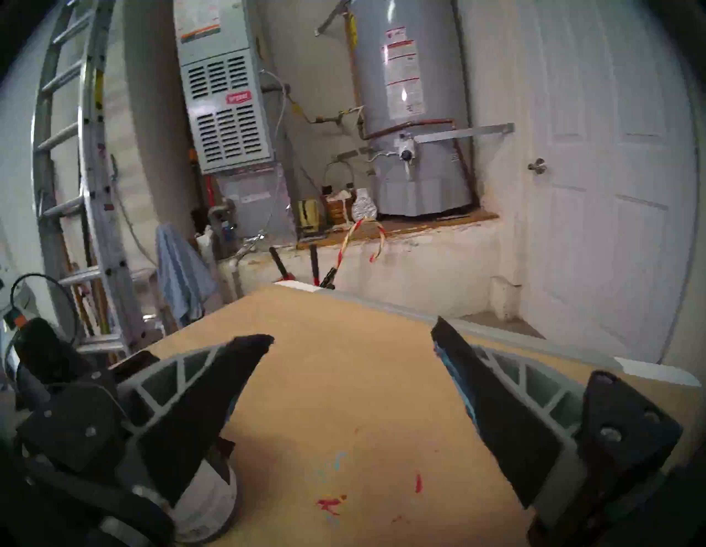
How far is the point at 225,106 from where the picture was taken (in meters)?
1.12

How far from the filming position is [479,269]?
1.51m

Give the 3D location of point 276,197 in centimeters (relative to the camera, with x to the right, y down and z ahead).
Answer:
(-39.1, -38.0, 143.0)

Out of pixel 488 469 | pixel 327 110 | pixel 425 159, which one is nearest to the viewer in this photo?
pixel 488 469

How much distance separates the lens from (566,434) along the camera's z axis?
50 mm

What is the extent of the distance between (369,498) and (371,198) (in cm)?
168.5

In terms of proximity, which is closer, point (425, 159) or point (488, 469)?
point (488, 469)

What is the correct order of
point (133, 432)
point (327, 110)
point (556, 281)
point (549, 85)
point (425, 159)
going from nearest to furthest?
point (133, 432), point (549, 85), point (556, 281), point (425, 159), point (327, 110)

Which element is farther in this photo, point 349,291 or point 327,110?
point 327,110

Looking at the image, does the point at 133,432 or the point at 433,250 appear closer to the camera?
the point at 133,432

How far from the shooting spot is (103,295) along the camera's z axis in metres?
1.19

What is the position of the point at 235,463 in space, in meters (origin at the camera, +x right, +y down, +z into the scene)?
(-0.090, 0.157, 0.190)

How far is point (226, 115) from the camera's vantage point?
3.724ft

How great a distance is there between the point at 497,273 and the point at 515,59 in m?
1.12

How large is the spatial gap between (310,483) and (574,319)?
1354 millimetres

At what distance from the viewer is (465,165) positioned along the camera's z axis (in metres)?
1.48

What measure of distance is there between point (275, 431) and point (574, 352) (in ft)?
0.97

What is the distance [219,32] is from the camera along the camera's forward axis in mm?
998

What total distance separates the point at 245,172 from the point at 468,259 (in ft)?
4.29

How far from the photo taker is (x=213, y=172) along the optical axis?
4.019 ft

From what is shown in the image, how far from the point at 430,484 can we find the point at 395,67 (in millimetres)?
1624

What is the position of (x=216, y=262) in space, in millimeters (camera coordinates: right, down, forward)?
(-694, -27, 1359)

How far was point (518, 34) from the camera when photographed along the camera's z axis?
95.9 centimetres
